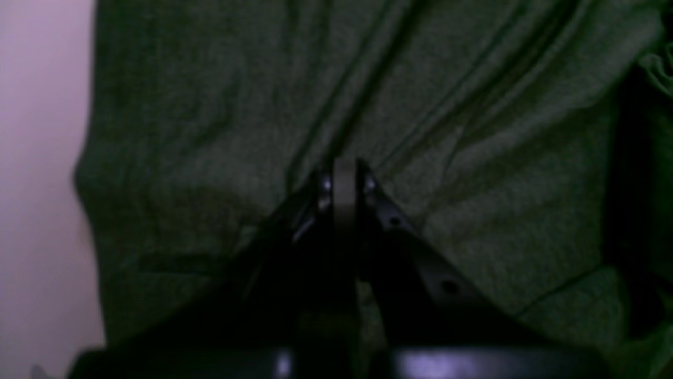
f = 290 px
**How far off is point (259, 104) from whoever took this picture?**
4.4 inches.

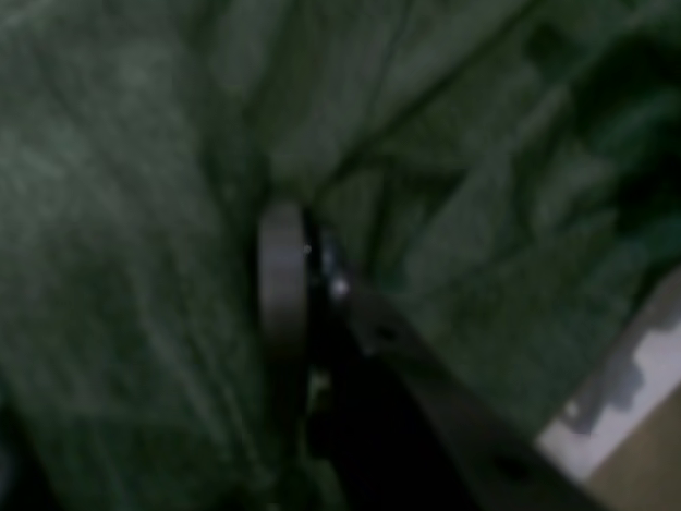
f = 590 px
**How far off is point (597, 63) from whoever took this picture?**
7.7 inches.

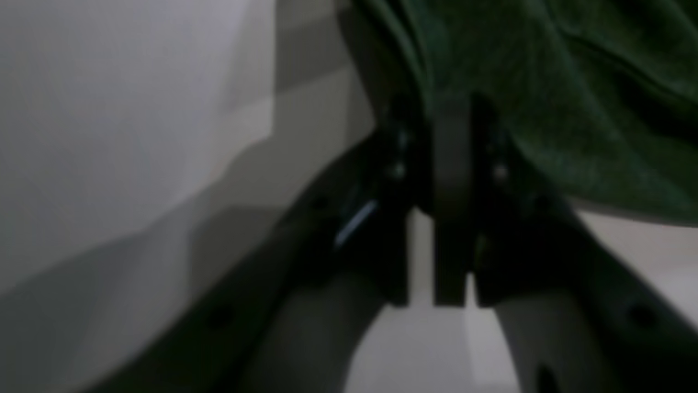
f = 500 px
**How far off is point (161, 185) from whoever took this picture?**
4.8 inches.

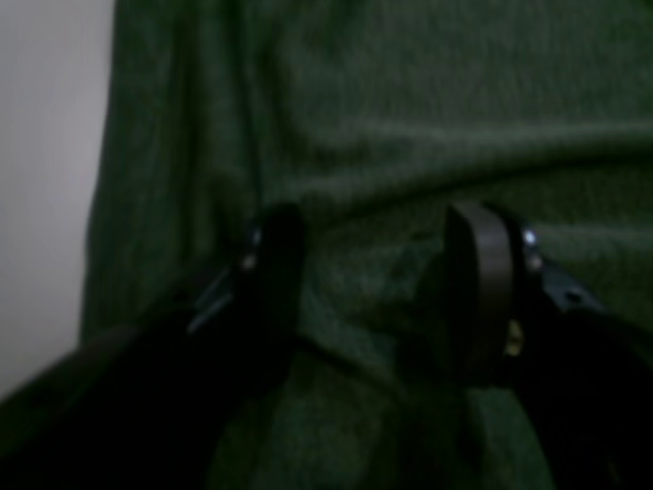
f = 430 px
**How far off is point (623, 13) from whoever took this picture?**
4.9 inches.

